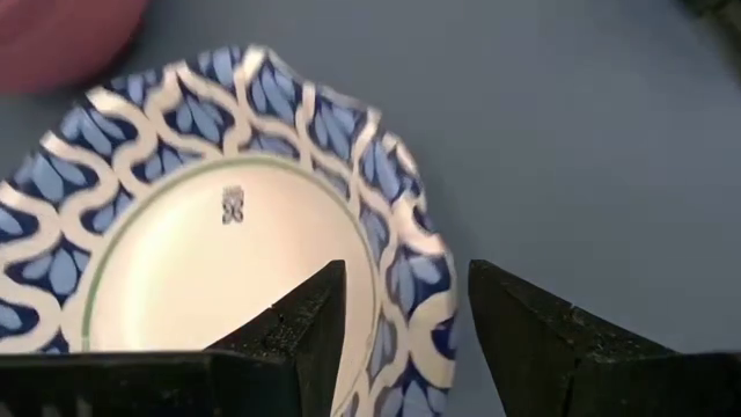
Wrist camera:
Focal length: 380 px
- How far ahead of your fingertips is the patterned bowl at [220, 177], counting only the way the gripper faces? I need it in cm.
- Close to 7.7 cm.
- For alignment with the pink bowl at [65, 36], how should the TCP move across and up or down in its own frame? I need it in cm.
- Slide 15.3 cm left and 7.3 cm up.
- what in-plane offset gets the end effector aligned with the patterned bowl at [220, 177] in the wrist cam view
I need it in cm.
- Slide 8.4 cm left and 1.0 cm up.
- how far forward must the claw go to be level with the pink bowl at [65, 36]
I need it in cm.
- 9.2 cm more.
